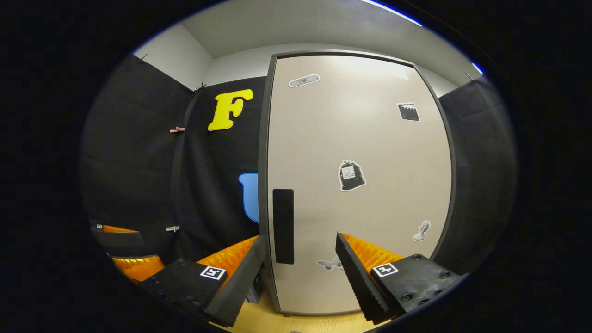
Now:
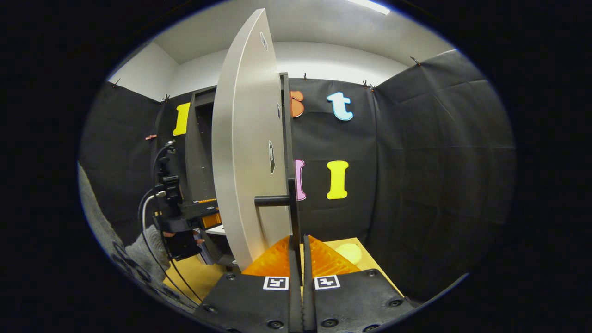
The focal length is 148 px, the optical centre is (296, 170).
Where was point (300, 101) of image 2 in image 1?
hidden
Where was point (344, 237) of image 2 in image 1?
hidden
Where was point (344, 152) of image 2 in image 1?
hidden
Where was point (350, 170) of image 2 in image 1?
hidden
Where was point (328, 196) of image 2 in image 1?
hidden
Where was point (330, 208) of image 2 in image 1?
hidden
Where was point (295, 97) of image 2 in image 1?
hidden
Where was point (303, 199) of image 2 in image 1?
hidden
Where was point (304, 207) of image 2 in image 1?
hidden
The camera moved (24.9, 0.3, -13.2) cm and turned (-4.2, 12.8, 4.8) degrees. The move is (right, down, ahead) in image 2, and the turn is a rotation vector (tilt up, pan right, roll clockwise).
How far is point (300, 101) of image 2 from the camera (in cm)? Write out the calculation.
Same point in image 1: hidden, so can't triangulate
Estimated depth ~ 96.0 cm
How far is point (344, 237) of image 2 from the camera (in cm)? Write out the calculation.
Same point in image 1: hidden, so can't triangulate
Estimated depth ~ 97.8 cm
